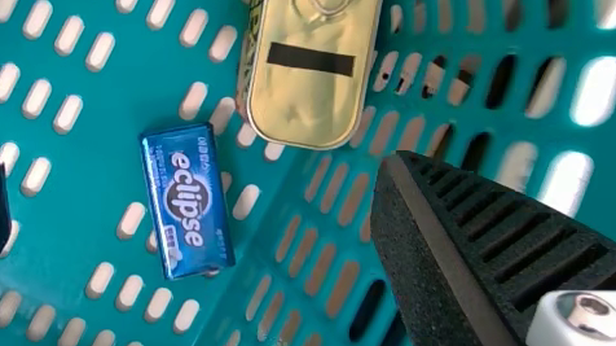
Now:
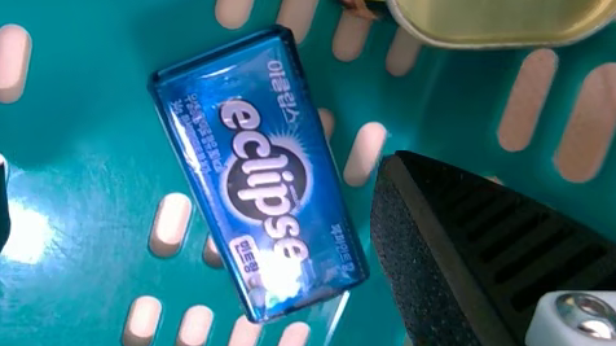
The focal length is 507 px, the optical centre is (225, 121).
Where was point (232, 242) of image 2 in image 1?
[163, 228]
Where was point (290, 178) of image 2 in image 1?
[200, 198]
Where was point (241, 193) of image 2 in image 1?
[173, 201]
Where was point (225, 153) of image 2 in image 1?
[169, 178]
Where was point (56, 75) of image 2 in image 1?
[90, 125]
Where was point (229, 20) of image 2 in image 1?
[185, 115]
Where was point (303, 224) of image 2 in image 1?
[202, 225]
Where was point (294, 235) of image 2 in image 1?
[197, 230]
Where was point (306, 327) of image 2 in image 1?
[197, 304]
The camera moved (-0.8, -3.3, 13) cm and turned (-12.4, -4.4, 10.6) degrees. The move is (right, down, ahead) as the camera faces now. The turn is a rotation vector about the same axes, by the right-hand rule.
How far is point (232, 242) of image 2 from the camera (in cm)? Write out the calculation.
In image 1: (163, 228)
Lens distortion: small
Without the rotation = (163, 228) rotated by (12.4, 4.4, -10.6) degrees = (213, 123)
Shift in y = 123 - 242 = -119 px
Pixels from centre = 123 - 121 = 2 px
Depth = (focal length × move down - pixels from centre × move ahead) / shift = (507 × (-3.3) - 2 × 13) / (-119) = (-1673.1 - 26) / (-119) = -1699.1 / (-119) = 14.3 cm
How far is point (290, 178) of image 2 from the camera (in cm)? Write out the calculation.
In image 1: (200, 198)
Lens distortion: small
Without the rotation = (200, 198) rotated by (12.4, 4.4, -10.6) degrees = (243, 88)
Shift in y = 88 - 178 = -90 px
Pixels from centre = 88 - 121 = -33 px
Depth = (focal length × move down - pixels from centre × move ahead) / shift = (507 × (-3.3) - (-33) × 13) / (-90) = (-1673.1 - (-429)) / (-90) = -1244.1 / (-90) = 13.8 cm
